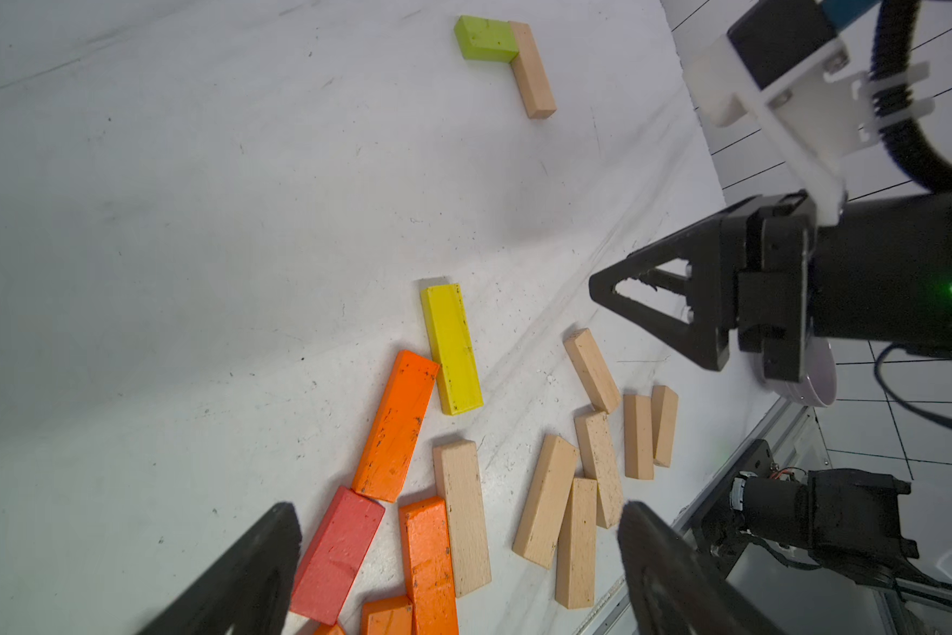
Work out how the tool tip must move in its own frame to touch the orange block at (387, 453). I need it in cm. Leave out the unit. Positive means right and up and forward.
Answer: -4.0, -9.2, 10.6
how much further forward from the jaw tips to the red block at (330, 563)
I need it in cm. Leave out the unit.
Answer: 6.1
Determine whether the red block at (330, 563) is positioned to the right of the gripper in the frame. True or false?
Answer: false
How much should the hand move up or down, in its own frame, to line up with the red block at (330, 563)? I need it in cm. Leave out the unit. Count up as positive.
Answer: -12.3
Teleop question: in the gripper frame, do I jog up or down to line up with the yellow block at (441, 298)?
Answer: down
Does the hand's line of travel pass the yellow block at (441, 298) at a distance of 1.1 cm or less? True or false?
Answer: false
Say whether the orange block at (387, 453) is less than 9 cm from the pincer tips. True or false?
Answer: false
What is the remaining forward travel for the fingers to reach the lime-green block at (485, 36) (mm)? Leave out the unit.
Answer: 351
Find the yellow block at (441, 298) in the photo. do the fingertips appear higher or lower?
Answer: lower
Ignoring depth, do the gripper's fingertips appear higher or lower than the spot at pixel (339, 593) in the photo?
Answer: higher
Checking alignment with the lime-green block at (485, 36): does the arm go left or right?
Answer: right
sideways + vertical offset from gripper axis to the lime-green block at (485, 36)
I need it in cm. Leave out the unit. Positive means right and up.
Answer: 3.2, 14.9
